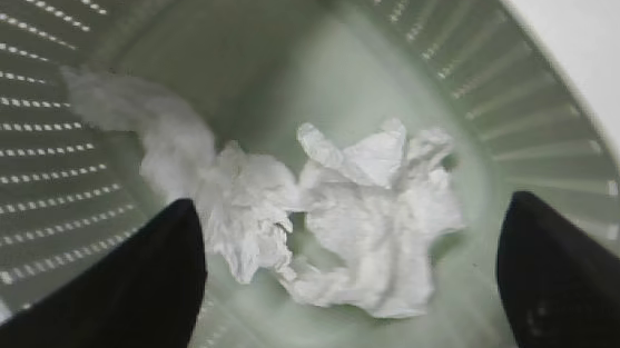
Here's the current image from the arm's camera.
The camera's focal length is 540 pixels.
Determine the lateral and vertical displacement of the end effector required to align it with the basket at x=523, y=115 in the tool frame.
Right: 8.1 cm, down: 2.6 cm
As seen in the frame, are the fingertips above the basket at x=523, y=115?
No
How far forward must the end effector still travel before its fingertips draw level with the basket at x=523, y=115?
13.1 cm
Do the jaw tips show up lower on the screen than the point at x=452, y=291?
No
